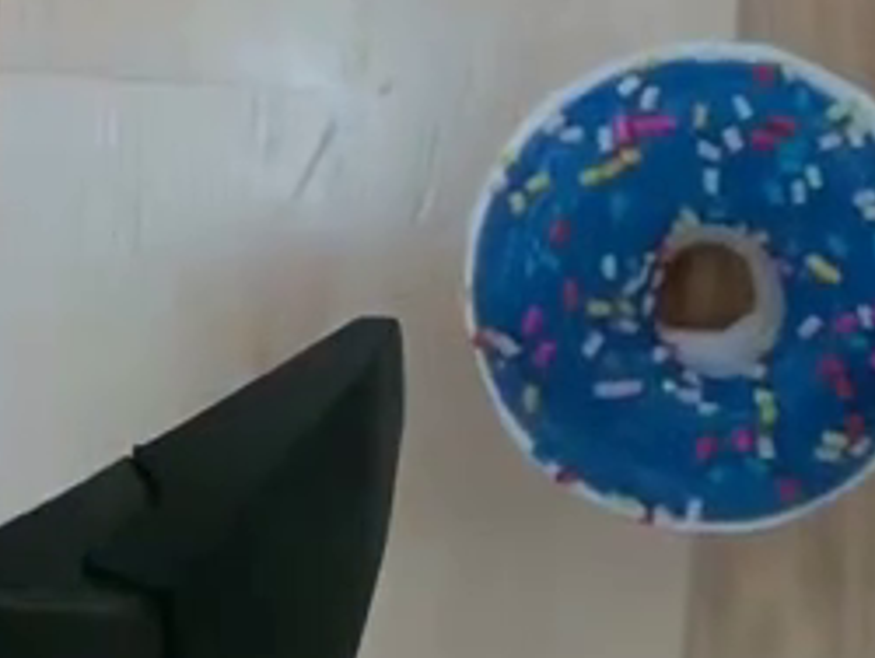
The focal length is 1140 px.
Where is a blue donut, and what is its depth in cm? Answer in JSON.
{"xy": [708, 145], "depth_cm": 11.0}
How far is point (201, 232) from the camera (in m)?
0.132
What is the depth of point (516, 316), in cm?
11.3
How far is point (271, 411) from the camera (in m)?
0.083
